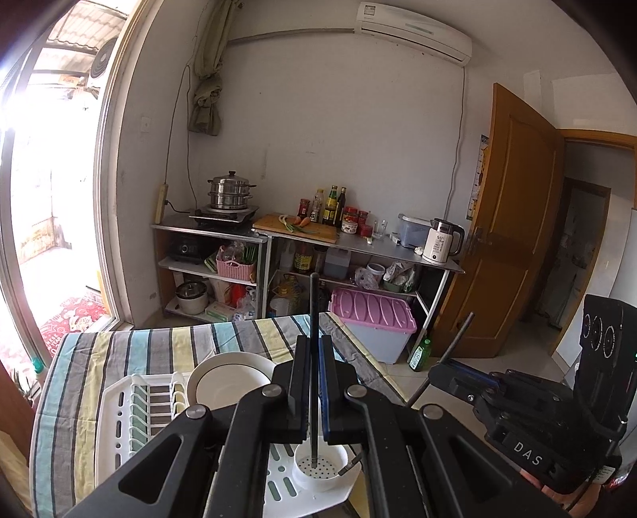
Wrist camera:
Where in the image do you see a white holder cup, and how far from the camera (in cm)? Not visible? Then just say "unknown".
column 322, row 466, 24 centimetres
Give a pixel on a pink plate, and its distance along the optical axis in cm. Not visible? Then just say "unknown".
unknown
